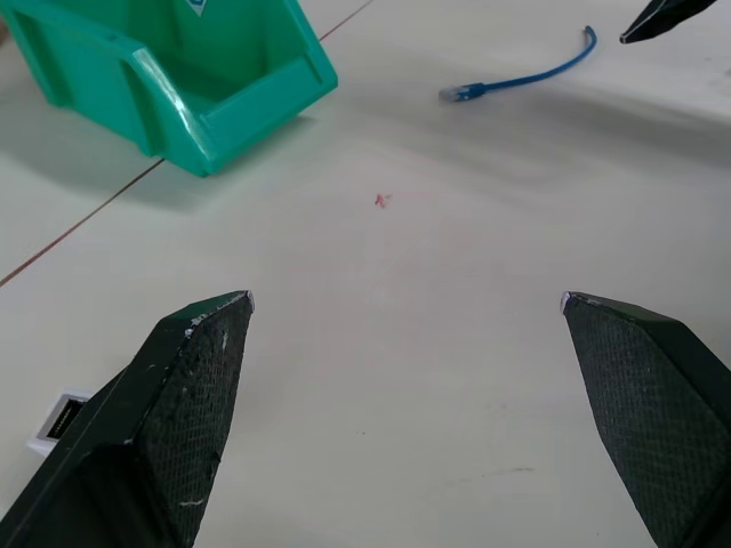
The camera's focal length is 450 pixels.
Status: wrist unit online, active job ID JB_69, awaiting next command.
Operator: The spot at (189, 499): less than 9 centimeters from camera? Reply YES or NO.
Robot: YES
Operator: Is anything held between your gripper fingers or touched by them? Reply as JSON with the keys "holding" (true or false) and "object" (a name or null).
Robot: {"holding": false, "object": null}
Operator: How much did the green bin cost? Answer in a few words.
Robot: Can't tell from the photo.
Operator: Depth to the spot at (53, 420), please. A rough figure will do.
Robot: 15 centimeters
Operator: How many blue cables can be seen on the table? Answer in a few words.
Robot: One blue cable.
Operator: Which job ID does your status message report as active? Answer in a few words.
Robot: JB_69
